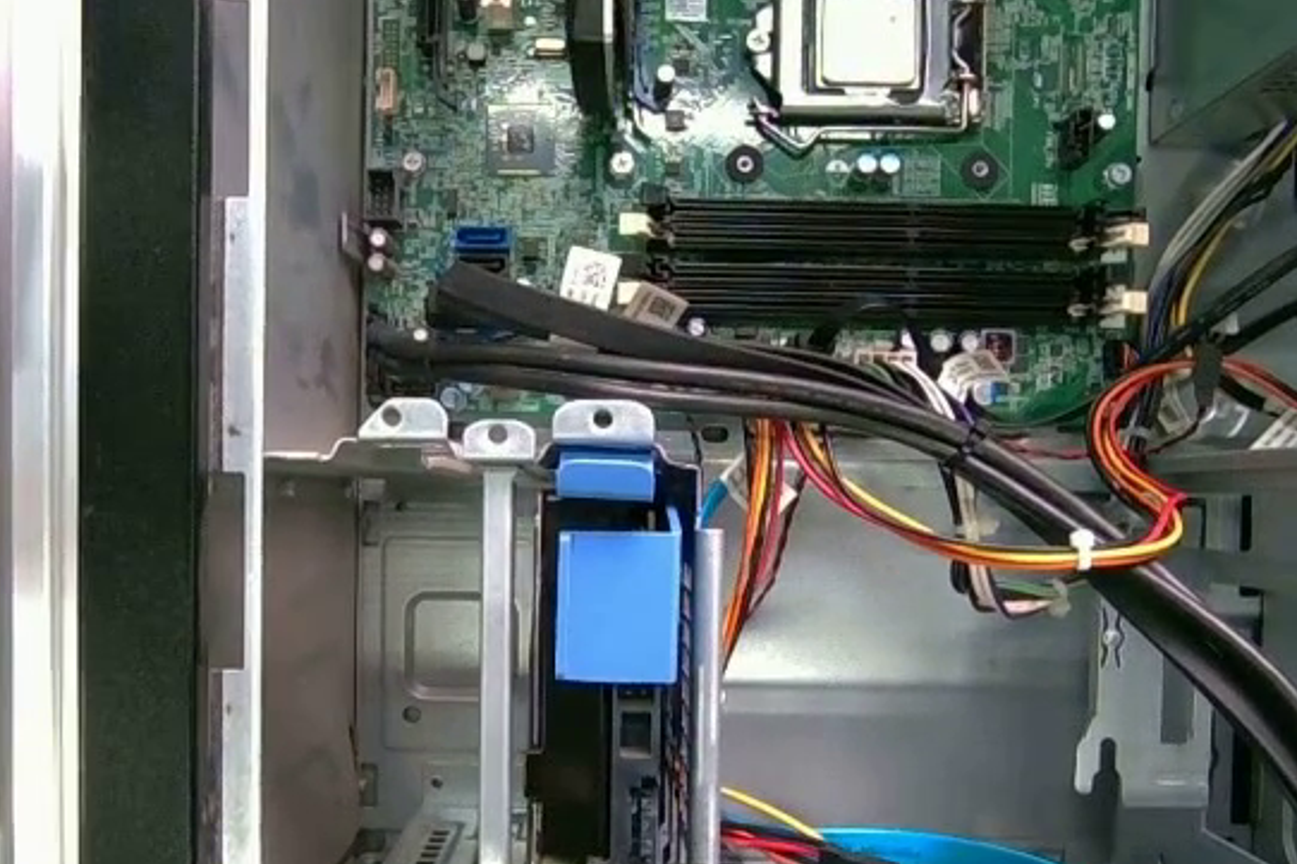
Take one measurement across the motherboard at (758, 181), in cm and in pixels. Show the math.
Physical size ~ 24.0 cm
Edges: (369, 181), (1133, 181)
Apparent size = 1133 - 369 = 764 px
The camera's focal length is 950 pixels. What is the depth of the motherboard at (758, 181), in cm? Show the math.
Depth = focal length * physical size / apparent size = 950 * 24.0 / 764 = 29.8 cm
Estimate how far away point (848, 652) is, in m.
0.318
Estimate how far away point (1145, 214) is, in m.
0.306
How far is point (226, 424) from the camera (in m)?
0.152
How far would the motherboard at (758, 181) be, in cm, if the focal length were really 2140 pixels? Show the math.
Depth = focal length * physical size / apparent size = 2140 * 24.0 / 764 = 67.2 cm
